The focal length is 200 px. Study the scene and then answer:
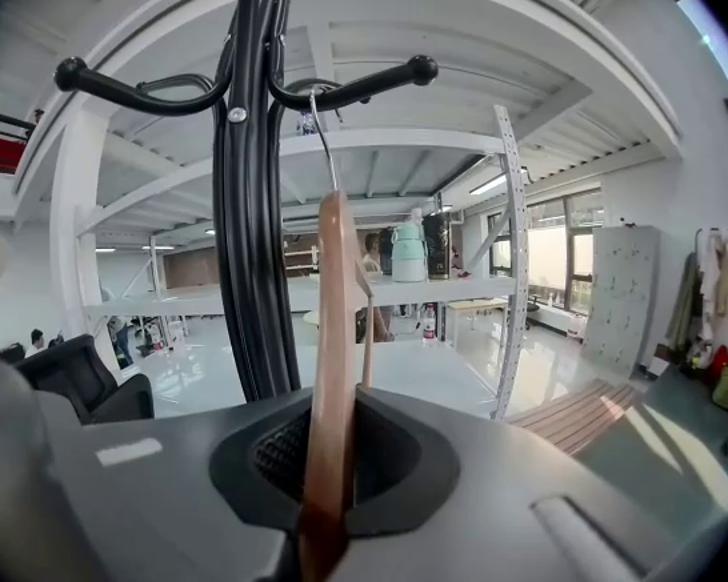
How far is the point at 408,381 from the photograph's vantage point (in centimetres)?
78.9

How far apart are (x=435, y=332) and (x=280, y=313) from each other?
1.110 m

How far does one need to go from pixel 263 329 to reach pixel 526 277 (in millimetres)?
692

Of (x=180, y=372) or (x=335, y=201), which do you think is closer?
(x=335, y=201)

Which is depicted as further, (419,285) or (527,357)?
(527,357)

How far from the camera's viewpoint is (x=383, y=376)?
0.845 m

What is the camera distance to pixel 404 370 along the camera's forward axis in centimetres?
87.2

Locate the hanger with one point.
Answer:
(331, 354)

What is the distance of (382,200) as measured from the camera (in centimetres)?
103.9

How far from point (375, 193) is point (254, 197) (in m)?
1.001

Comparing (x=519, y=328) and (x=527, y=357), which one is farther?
(x=527, y=357)

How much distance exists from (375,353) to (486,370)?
2115 millimetres

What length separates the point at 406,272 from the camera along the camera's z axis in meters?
0.555

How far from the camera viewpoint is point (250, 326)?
125mm

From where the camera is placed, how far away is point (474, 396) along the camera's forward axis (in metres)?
0.642

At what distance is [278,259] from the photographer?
0.439 ft

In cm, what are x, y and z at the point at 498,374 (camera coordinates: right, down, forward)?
(168.0, 104.2, 219.4)

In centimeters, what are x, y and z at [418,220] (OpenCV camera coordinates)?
(16.2, -20.9, 57.4)
